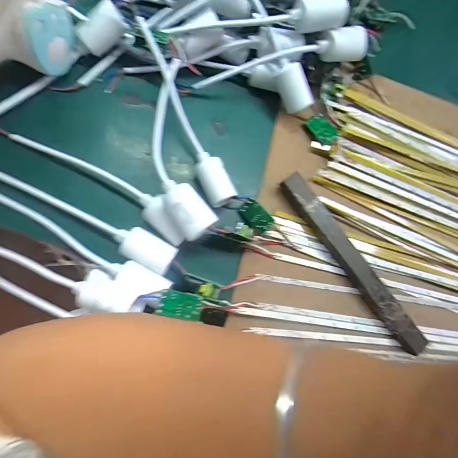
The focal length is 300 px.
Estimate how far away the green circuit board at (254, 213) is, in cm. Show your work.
Opposite edges: (244, 201), (271, 228)
Real size ≈ 3.8 cm
Size in the image = √((271 − 244)² + (228 − 201)²) = 38 px
Distance = focal length × real size ÷ size in the image = 300 × 3.8 ÷ 38 = 30.0 cm
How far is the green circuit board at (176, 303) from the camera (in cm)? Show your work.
Opposite edges: (159, 301), (202, 309)
Real size ≈ 3.7 cm
Size in the image = √((202 − 159)² + (309 − 301)²) = 44 px
Distance = focal length × real size ÷ size in the image = 300 × 3.7 ÷ 44 = 25.2 cm
